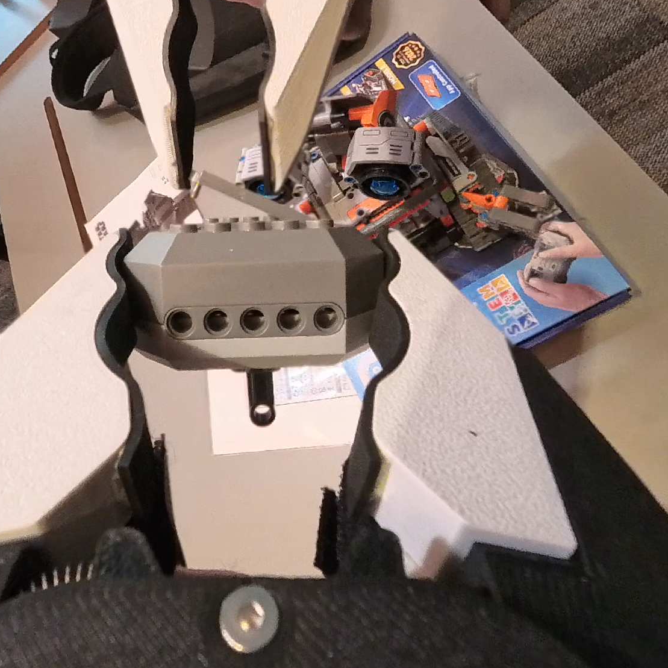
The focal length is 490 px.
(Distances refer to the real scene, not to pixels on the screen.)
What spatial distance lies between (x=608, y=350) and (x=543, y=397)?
0.407 m

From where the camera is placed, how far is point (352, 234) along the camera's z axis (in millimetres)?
117

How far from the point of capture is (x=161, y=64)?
0.123m

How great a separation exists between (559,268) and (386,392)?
0.372 metres

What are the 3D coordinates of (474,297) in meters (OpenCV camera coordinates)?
(0.113, -0.035, 0.430)

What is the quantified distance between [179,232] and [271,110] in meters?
0.046

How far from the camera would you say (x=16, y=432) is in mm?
68

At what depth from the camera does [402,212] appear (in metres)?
0.344

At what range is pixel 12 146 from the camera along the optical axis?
2.549ft

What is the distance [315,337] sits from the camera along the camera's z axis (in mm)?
109

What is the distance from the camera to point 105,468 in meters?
0.066

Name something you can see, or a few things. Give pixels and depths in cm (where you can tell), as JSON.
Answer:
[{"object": "grey block", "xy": [252, 279], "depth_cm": 10.2}, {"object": "blue toy box", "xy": [490, 204], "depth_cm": 33.0}, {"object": "grey table", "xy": [614, 423]}, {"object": "small black pin", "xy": [261, 398], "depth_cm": 13.2}]

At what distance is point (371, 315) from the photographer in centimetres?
11.7

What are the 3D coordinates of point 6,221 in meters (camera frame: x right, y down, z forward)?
(-0.570, -0.197, 0.751)

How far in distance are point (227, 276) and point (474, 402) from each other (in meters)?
0.053
